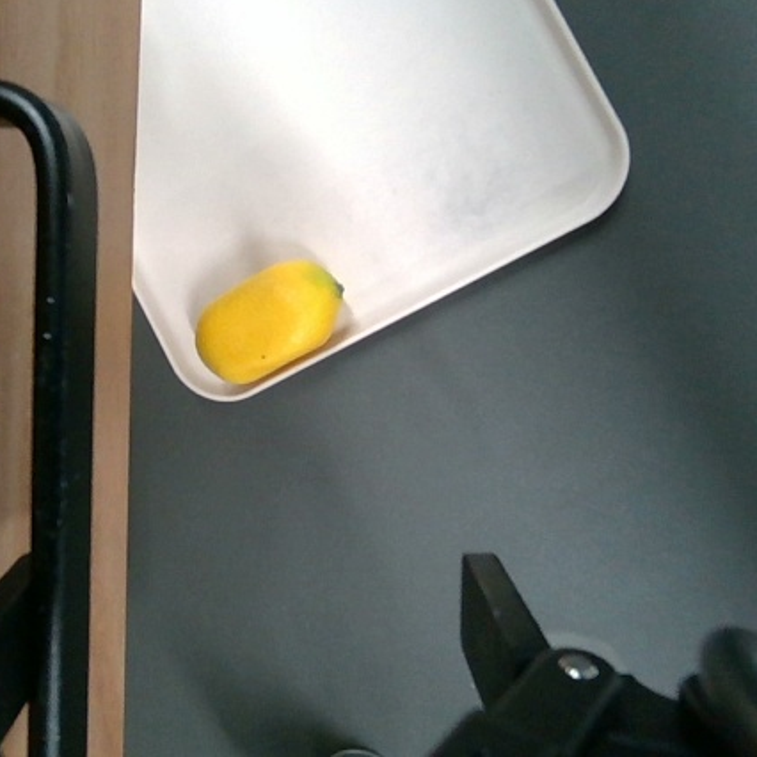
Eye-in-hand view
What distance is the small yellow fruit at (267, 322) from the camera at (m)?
Estimated at 0.342 m.
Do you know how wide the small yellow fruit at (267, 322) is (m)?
I'd estimate 0.049 m.
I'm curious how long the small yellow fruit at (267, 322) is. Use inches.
I'd put the small yellow fruit at (267, 322) at 3.2 in.
